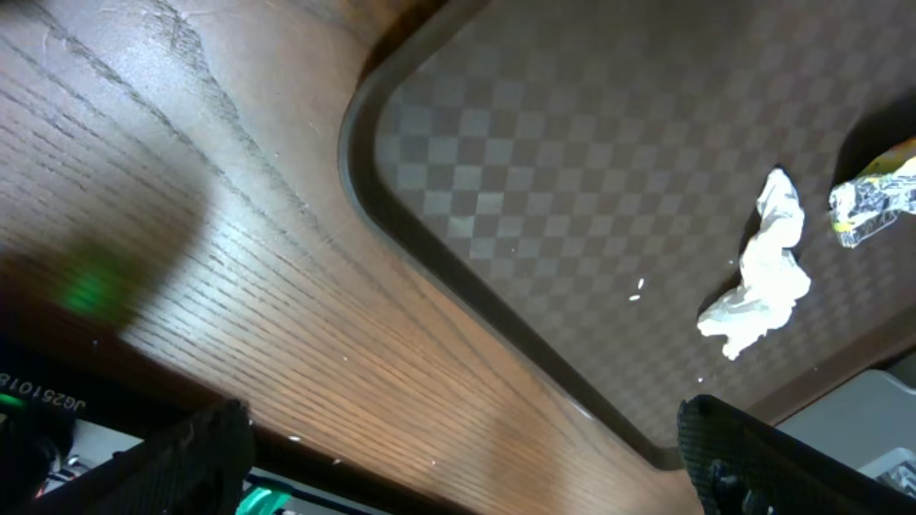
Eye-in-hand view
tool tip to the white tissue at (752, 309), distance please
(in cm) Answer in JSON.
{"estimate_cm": 26.4}
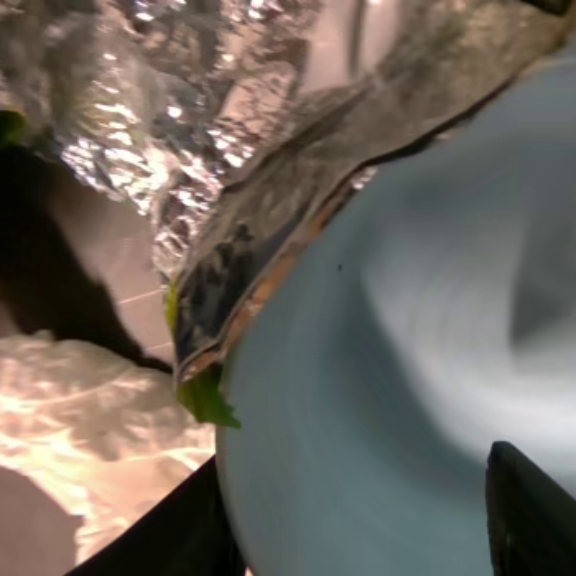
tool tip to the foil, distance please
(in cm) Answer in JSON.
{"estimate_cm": 7.6}
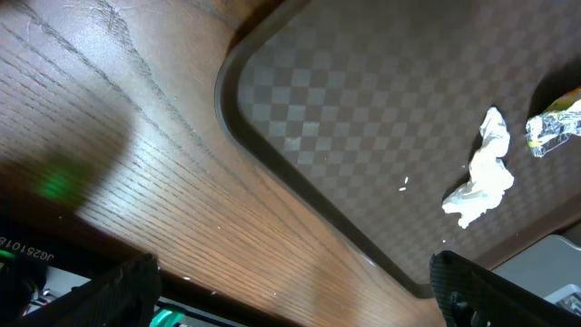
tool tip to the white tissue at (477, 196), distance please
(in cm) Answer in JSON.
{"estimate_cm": 26.2}
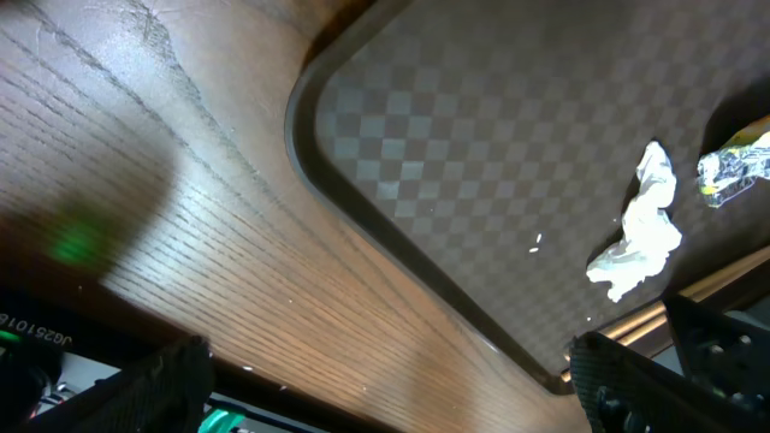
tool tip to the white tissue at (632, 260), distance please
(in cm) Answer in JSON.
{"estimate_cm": 26.8}
